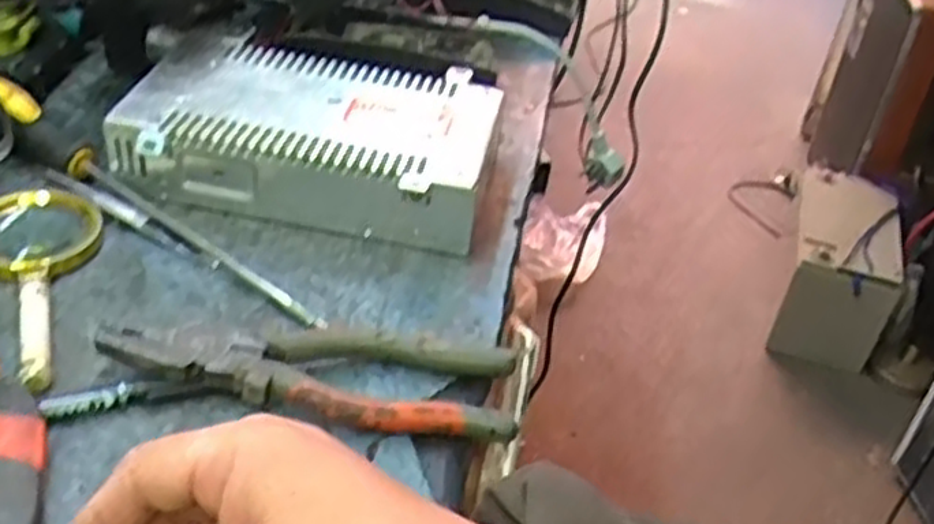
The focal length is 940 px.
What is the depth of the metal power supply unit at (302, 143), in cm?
57.8
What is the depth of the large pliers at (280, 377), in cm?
44.2
